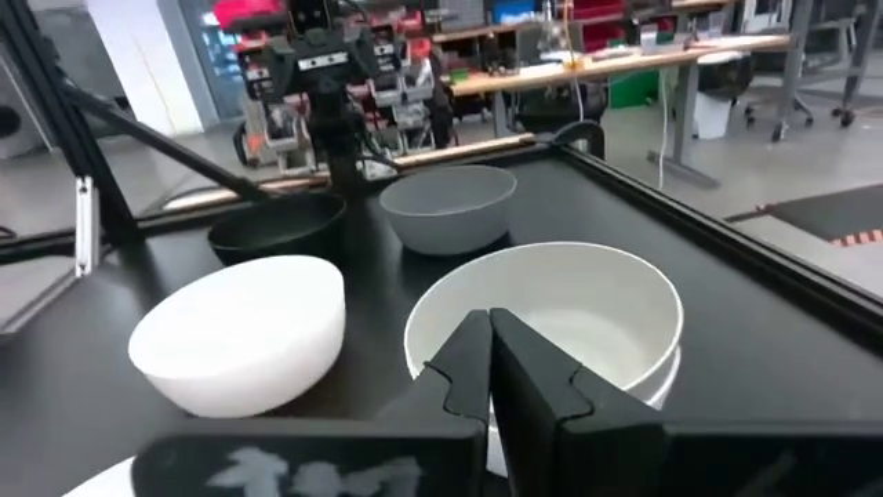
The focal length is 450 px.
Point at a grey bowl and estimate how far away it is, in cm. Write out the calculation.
Location: (436, 234)
Endpoints: (388, 220), (509, 202)
Size in pixels = √((509 − 388)² + (220 − 202)²) = 122 px
Real size ≈ 13.6 cm
Depth = focal length × real size ÷ size in pixels = 450 × 13.6 ÷ 122 = 50.2 cm
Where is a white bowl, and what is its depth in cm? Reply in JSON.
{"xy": [235, 345], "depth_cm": 37.8}
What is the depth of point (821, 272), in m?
0.35
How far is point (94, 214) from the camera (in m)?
0.62
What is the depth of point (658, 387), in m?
0.22
